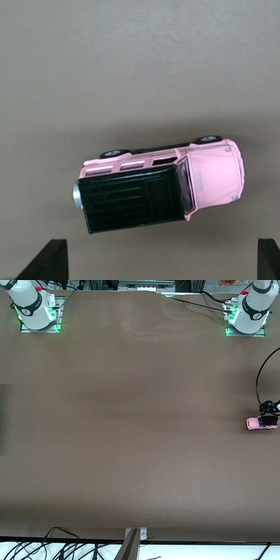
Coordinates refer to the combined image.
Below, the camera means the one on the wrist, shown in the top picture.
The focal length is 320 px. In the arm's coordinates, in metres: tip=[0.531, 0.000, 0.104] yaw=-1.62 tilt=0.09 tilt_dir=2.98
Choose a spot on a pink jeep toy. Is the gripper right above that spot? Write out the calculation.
Pink jeep toy: at (159, 187)
Going straight down, the gripper lands at: (169, 194)
Error right in the picture ≈ -0.007 m
Error up in the picture ≈ 0.006 m
Picture right, in the arm's axes = (cos(yaw), sin(yaw)) = (cos(-1.62), sin(-1.62)) = (-0.049, -0.999)
Picture up, in the arm's axes = (-sin(yaw), cos(yaw)) = (0.999, -0.049)
Move = error right * picture right + error up * picture up = -0.007 * (-0.049, -0.999) + 0.006 * (0.999, -0.049) = (0.006, 0.007) m
Target = tip + move = (0.531, 0.000) + (0.006, 0.007) = (0.537, 0.007) m
Length of the move = sqrt(0.006^2 + 0.007^2) = 0.009 m
Lined up (within 0.02 m)? 0.009 < 0.02, so yes
